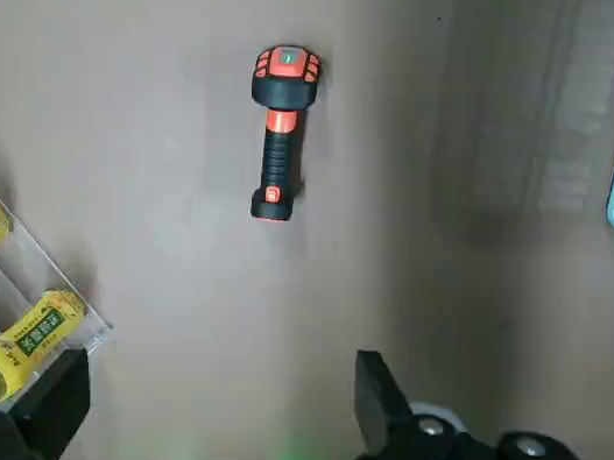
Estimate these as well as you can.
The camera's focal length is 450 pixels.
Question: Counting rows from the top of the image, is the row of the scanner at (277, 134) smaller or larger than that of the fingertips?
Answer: Smaller.

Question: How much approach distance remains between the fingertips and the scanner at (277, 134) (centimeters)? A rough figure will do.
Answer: 35 cm.

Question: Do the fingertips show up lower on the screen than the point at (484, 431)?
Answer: No.

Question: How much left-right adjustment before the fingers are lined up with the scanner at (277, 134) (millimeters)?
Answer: Right 33 mm.

